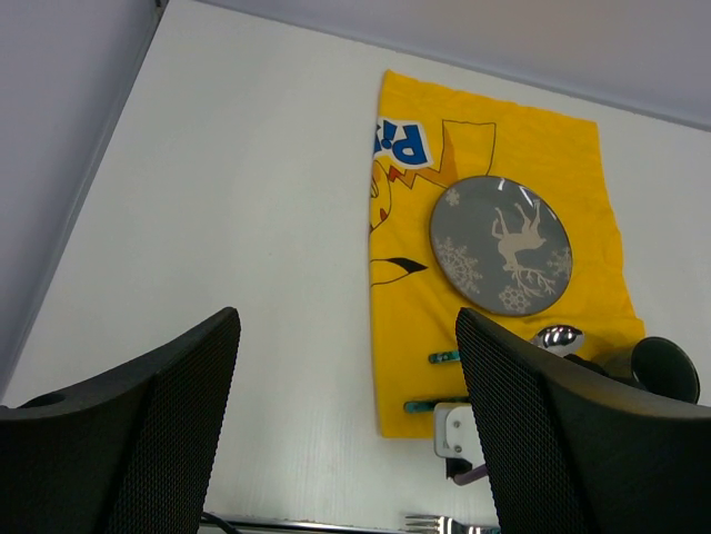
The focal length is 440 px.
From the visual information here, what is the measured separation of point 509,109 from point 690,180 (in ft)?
1.13

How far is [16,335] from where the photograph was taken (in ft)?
1.52

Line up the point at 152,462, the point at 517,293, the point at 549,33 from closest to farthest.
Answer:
the point at 152,462, the point at 517,293, the point at 549,33

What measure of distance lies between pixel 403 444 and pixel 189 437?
423 mm

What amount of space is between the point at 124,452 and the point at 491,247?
0.58 m

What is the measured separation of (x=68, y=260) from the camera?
0.49 meters

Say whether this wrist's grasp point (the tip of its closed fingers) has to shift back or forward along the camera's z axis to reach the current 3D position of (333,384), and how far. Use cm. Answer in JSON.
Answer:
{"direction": "forward", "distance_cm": 34.9}

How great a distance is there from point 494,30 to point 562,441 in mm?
766

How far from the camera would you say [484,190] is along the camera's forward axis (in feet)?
2.08

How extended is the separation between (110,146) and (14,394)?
0.31 meters

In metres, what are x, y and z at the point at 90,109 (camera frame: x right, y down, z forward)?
(-0.342, -0.205, 0.555)

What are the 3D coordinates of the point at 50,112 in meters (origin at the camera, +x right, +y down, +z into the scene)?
(-0.339, -0.173, 0.477)

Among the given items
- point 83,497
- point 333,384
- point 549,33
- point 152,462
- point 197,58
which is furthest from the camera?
point 549,33

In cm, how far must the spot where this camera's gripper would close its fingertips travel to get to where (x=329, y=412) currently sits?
36.6

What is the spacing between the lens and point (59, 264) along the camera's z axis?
0.49m

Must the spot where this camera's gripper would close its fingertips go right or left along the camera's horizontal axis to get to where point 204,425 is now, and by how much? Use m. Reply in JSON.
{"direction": "left", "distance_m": 0.038}

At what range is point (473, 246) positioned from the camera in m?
0.60

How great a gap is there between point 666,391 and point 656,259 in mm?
236

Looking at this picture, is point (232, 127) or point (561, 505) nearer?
point (561, 505)

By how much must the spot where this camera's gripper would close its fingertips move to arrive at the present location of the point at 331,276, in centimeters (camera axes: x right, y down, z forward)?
(-2.8, -0.9, 39.8)

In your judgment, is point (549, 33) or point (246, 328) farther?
point (549, 33)

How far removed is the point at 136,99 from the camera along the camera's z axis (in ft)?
1.94

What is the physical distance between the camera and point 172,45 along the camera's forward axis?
639 mm

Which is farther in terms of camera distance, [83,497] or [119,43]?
[119,43]

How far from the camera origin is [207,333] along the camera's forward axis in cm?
12.3

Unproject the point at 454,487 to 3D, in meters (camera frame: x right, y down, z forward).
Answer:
(0.110, 0.243, 0.483)

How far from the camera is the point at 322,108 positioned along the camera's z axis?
0.65 m
